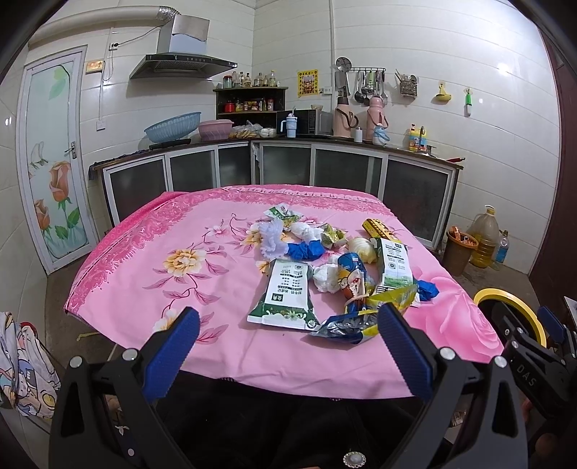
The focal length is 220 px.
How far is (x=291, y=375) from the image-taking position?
0.729ft

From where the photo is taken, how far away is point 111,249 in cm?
40.3

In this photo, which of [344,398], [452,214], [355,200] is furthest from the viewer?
[452,214]

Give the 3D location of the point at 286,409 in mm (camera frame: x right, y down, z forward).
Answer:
(-3, 181, 196)

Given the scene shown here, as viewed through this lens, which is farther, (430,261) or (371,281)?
(430,261)

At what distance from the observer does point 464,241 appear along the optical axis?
116.3cm

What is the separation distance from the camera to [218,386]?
21.1 cm

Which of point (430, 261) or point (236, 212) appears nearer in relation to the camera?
point (430, 261)

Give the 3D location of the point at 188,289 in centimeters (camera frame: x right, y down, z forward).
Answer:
(-16.9, 7.4, 34.1)

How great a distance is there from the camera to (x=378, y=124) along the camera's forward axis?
1.456 metres

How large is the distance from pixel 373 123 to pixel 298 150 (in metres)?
0.675

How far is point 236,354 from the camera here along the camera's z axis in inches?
9.43

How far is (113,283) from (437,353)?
45.9 cm

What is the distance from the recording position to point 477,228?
4.452 feet

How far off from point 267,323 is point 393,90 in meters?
2.127

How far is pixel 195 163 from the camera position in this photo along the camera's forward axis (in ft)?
5.229

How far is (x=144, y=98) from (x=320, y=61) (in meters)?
1.780

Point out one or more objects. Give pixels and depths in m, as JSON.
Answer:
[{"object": "blue snack wrapper", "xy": [352, 276], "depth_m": 0.316}, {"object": "green-white milk bag", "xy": [287, 294], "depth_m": 0.289}, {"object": "pink tablecloth", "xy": [180, 289], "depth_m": 0.337}]
